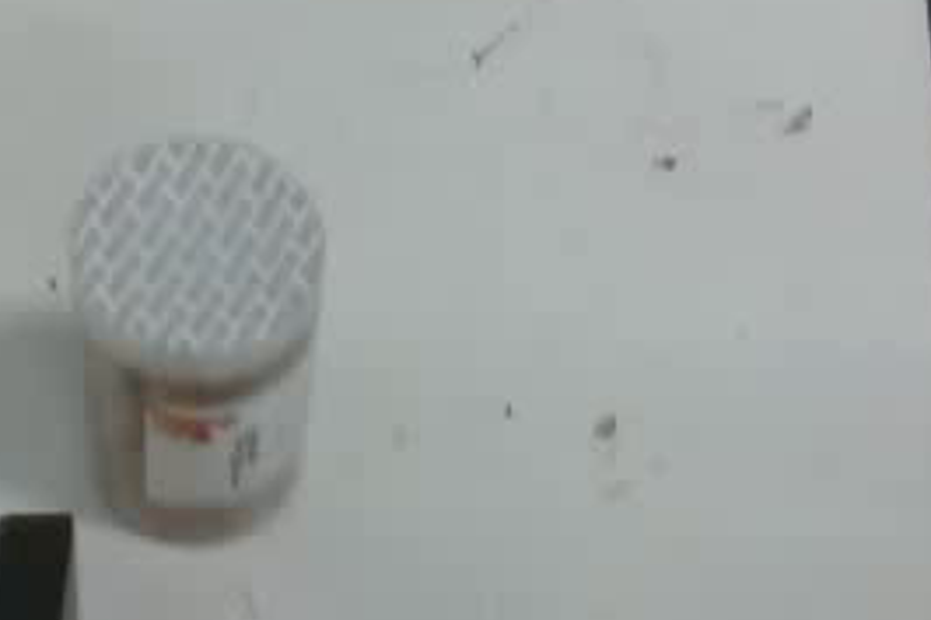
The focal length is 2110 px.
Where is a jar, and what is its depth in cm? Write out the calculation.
Location: (201, 243)
Opposite edges: (85, 338), (313, 338)
Apparent size = 313 - 85 = 228 px
True size: about 5.7 cm
Distance from the camera = focal length * true size / apparent size = 2110 * 5.7 / 228 = 52.8 cm
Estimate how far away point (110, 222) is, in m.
0.527
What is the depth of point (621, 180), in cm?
67.7
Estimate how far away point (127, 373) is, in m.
0.530
